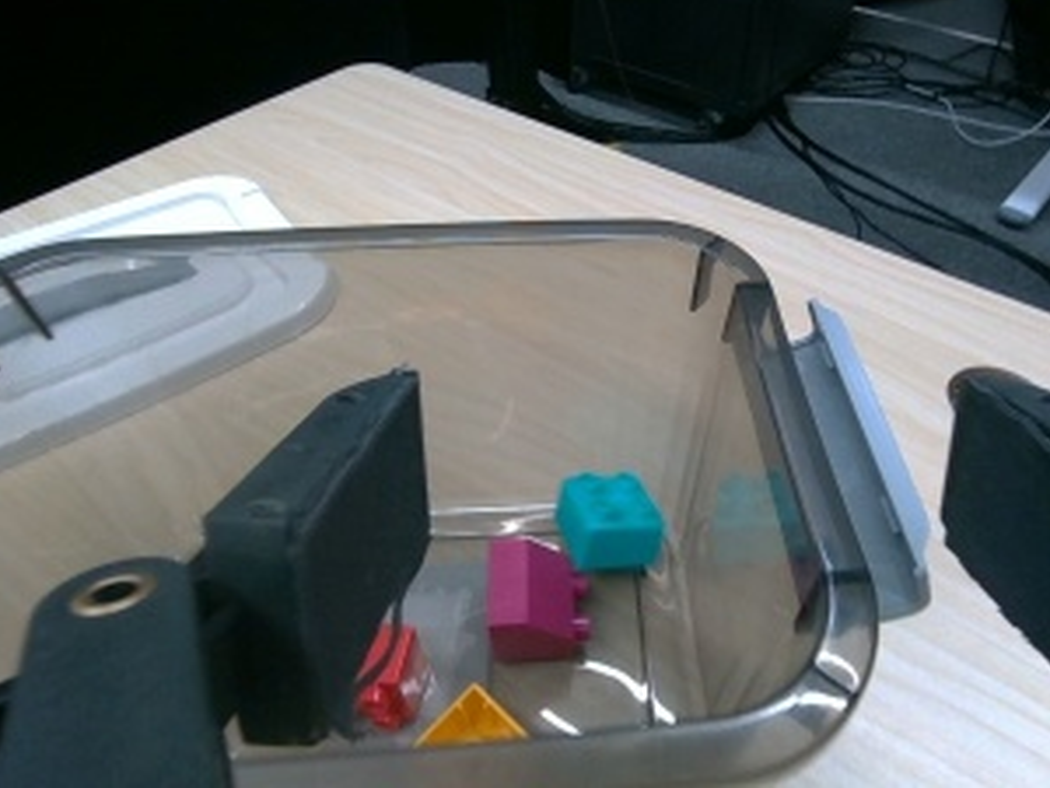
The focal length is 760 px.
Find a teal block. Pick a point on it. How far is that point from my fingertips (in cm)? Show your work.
Where the fingertips would meet: at (677, 425), depth ≈ 11.2 cm
Teal block: at (610, 520), depth ≈ 28.2 cm
Forward = object depth - fingertip depth = 28.2 - 11.2 = 17.0 cm
Right of the fingertips ≈ -1.1 cm
Down from the fingertips ≈ 4.8 cm
Distance = √(forward² + right² + down²) = √(17.0² + (-1.1)² + 4.8²) = 17.7 cm
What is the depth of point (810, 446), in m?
0.180
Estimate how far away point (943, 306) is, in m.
0.418
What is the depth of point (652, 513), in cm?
28.8
